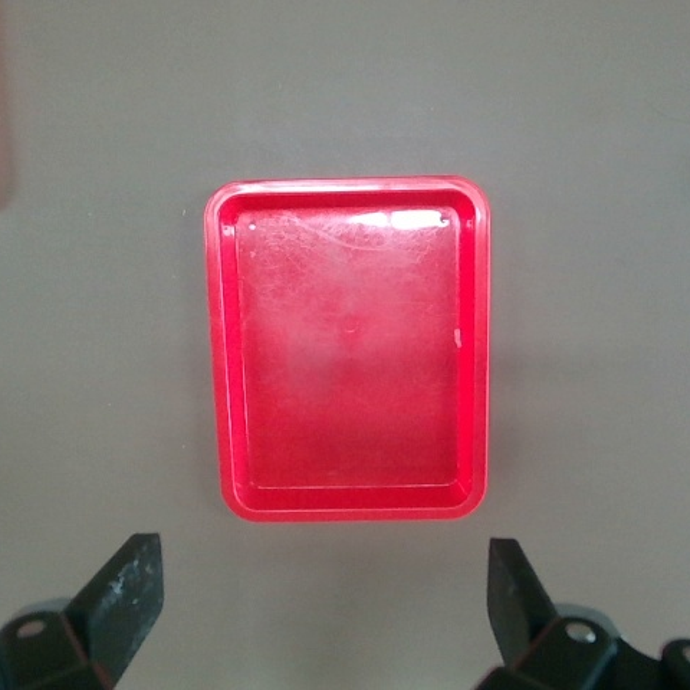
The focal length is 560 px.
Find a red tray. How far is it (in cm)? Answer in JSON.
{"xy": [350, 283], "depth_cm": 55.3}
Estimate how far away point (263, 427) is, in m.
0.576
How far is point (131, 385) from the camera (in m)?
0.573
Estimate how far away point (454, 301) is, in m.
0.554
